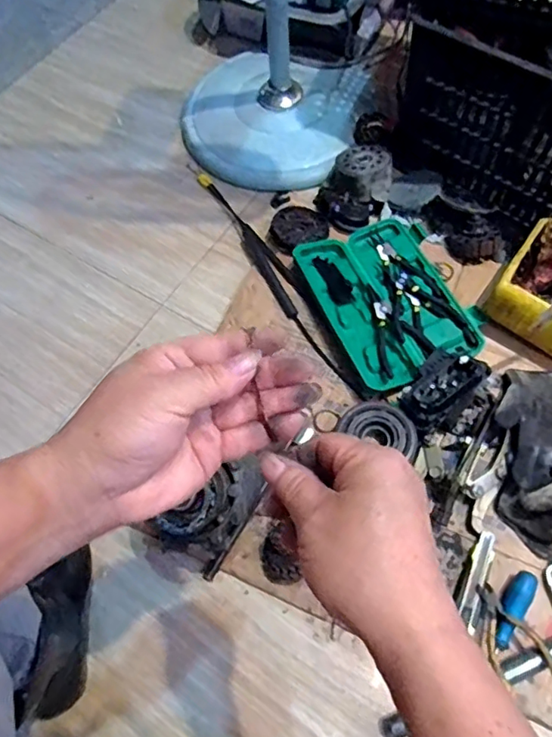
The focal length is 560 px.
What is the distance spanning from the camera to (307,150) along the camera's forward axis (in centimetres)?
107.1

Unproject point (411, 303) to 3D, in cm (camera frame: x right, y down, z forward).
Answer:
(21.9, -10.4, 90.0)

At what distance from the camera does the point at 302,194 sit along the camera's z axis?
3.502ft

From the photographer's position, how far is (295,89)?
3.586 ft

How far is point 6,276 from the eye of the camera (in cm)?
99.9

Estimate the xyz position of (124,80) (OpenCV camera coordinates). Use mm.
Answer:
(-339, -643, 1245)

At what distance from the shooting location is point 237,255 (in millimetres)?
1011

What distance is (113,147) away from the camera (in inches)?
46.63

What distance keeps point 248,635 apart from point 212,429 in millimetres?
514

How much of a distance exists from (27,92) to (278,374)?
1248 millimetres

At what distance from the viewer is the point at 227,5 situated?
4.173 ft

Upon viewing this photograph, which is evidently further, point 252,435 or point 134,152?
point 134,152

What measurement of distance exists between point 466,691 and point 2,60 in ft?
5.294

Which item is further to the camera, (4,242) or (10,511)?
(4,242)

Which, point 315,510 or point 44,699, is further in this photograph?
point 44,699

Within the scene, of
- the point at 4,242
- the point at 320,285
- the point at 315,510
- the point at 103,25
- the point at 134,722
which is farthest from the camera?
the point at 103,25

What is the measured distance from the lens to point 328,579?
0.837 ft

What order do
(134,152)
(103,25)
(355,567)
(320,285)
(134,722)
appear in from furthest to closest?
1. (103,25)
2. (134,152)
3. (320,285)
4. (134,722)
5. (355,567)

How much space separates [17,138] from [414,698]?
4.253ft

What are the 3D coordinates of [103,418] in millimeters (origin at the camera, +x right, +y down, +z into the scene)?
(-85, 25, 276)

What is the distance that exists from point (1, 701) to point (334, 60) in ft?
4.097

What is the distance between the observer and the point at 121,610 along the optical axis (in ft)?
2.445

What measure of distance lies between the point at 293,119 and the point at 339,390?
0.577 meters
